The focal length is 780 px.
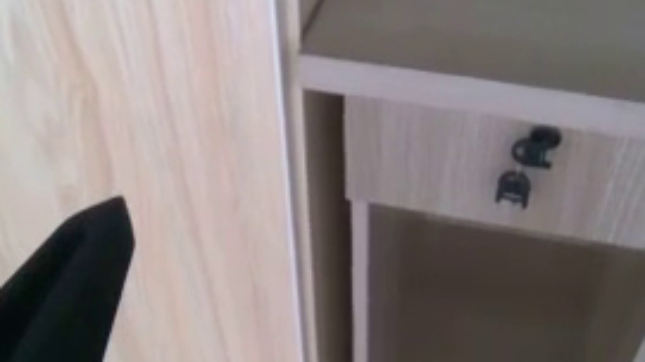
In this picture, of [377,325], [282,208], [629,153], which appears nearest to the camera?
[629,153]

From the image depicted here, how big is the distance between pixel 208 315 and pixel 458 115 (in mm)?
349

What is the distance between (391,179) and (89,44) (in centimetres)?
24.6

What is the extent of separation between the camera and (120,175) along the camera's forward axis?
0.675m

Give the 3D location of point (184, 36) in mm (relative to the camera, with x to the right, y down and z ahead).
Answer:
(-95, -99, 565)

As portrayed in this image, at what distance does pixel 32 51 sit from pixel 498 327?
694 mm

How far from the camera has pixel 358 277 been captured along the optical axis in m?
0.735

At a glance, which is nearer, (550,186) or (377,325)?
(550,186)

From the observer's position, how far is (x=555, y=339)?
102.8cm

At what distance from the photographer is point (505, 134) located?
0.561 metres

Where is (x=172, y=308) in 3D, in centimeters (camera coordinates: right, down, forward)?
(-14.9, 12.9, 78.6)

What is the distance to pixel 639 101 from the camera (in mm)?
514

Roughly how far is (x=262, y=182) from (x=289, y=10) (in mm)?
152

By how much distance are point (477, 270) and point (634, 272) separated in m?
0.337

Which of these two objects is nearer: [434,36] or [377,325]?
[434,36]

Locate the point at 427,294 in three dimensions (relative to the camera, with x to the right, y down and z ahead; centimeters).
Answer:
(14.6, 15.8, 107.9)

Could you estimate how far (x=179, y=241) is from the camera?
71.4 cm

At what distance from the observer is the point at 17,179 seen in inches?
28.04

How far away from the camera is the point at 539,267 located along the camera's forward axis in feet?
3.633

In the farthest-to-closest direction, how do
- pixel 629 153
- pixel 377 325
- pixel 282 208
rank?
pixel 377 325, pixel 282 208, pixel 629 153

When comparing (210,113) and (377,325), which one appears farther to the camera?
(377,325)

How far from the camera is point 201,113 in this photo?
1.995 ft

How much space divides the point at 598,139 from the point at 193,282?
393 millimetres
